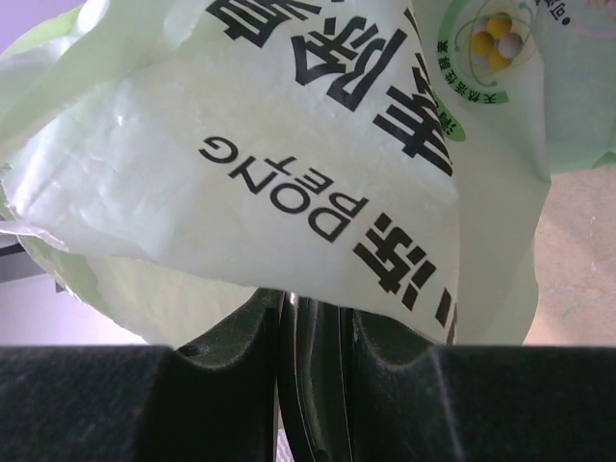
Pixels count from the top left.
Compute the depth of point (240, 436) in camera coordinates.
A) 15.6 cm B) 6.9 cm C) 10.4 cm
B)
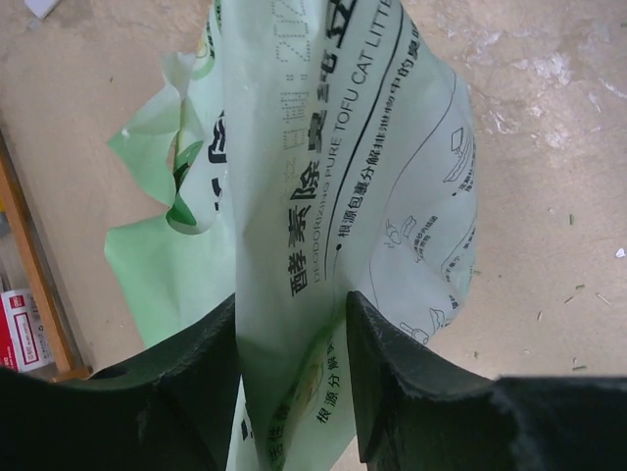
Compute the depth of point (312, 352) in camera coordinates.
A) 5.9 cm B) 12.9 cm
B)
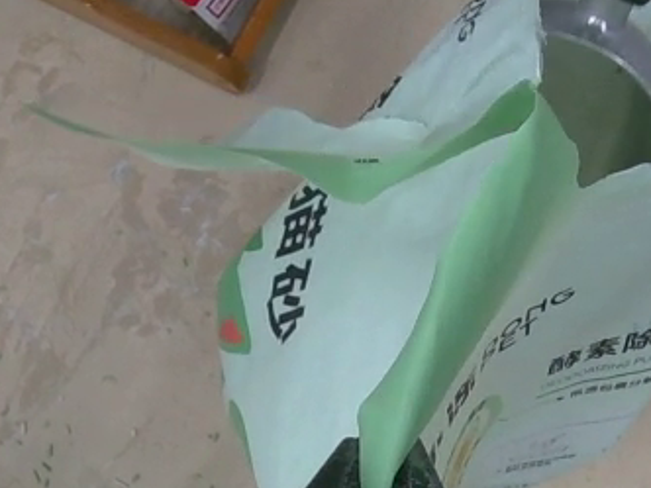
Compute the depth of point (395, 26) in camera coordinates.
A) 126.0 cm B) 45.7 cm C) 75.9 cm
B)
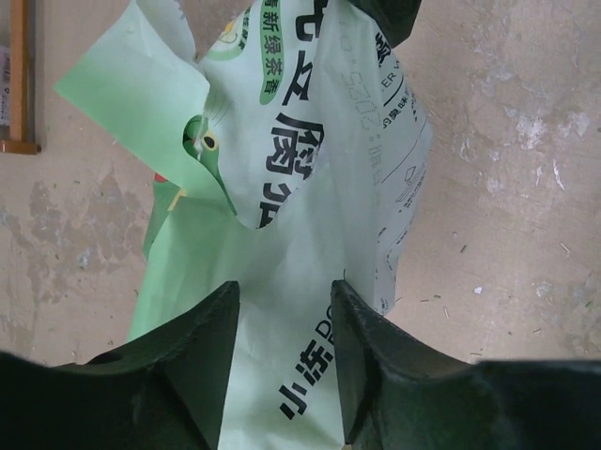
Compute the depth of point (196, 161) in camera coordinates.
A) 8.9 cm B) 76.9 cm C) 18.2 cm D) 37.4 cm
C)
